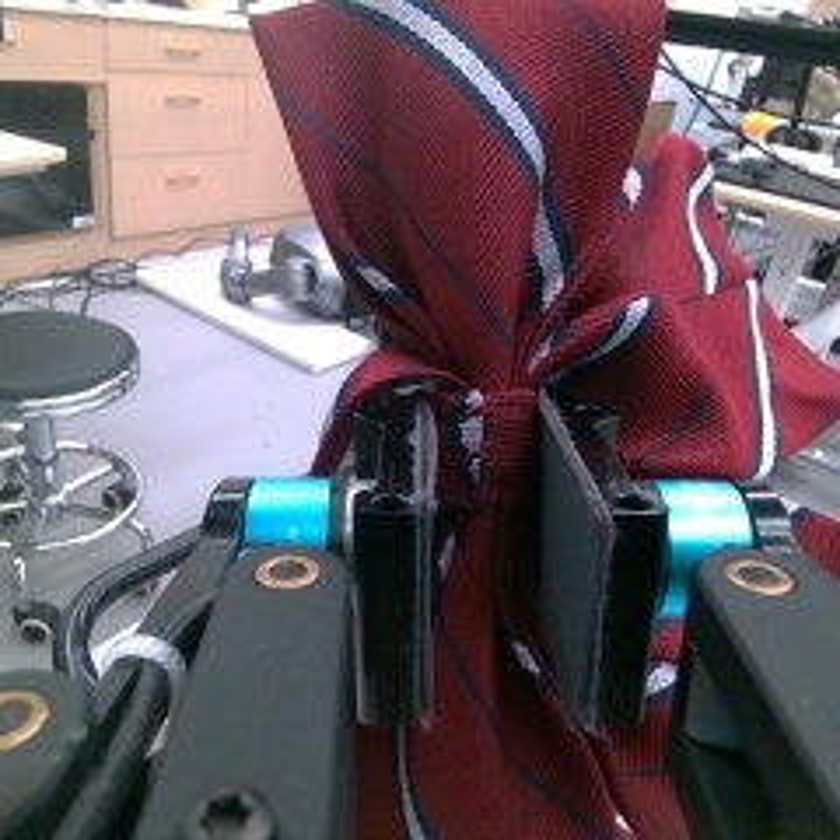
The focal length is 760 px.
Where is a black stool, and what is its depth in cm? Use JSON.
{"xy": [26, 369], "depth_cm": 110.1}
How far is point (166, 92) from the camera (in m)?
2.576
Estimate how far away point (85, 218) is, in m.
2.583
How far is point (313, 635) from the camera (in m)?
0.064
